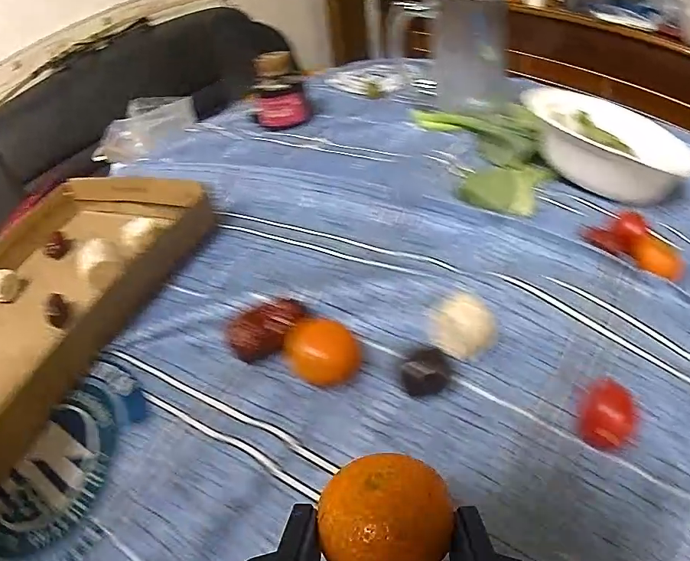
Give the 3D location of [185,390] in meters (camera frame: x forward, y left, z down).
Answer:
(0.236, 0.086, 0.055)

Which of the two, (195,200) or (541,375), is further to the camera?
(195,200)

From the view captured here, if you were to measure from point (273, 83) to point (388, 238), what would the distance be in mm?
284

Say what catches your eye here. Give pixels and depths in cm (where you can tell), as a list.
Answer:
- dark red fruit (262, 327): 23.5 cm
- white bowl (618, 163): 29.5 cm
- clear jug (469, 52)

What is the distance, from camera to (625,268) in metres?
0.26

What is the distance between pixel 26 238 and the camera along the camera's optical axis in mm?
383

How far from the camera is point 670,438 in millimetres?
174

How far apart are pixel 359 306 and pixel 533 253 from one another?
11.7 cm

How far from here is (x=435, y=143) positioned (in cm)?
43.2

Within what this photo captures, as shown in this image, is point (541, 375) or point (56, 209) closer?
point (541, 375)

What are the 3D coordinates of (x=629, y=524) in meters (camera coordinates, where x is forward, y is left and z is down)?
(0.148, -0.118, 0.094)

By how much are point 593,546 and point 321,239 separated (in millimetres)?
251

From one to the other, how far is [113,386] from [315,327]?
12.9 centimetres

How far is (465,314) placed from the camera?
218 mm

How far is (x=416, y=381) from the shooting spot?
0.675 ft

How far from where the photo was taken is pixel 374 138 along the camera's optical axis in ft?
1.50

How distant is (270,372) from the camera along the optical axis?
9.35 inches

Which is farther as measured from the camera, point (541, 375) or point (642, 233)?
point (642, 233)
